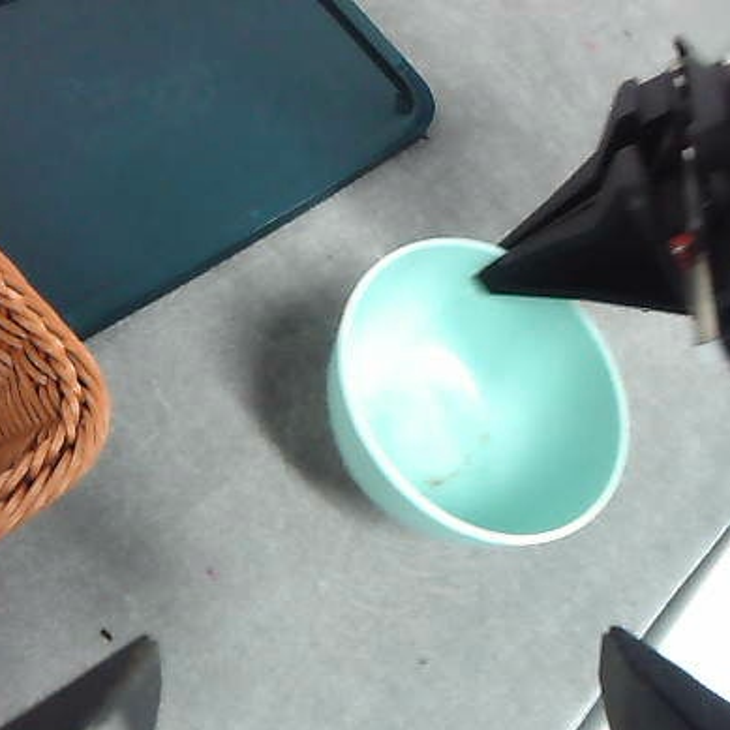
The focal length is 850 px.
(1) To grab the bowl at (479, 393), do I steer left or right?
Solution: Right.
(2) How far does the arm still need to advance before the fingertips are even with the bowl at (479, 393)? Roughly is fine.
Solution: About 10 inches.
